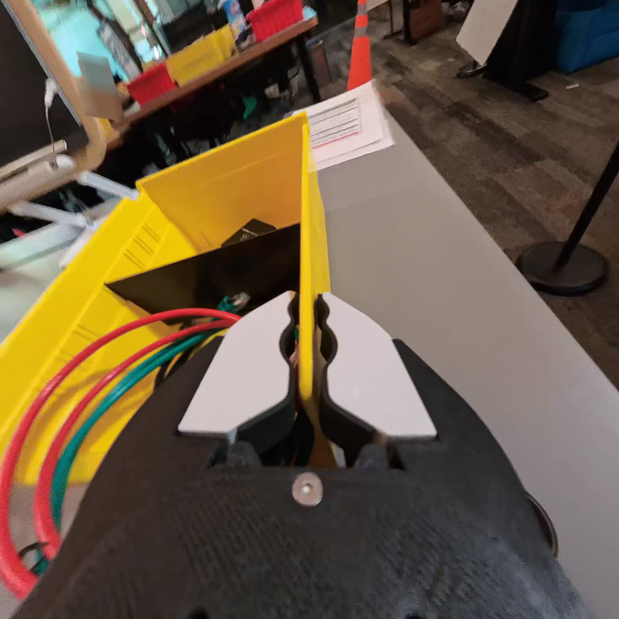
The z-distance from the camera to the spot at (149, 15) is 160.6 in.
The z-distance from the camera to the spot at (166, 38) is 79.9 in.
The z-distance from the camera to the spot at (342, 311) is 4.4 in.
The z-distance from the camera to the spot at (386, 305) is 8.4 in.
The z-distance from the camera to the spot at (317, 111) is 21.6 in.
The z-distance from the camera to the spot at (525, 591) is 1.6 in.
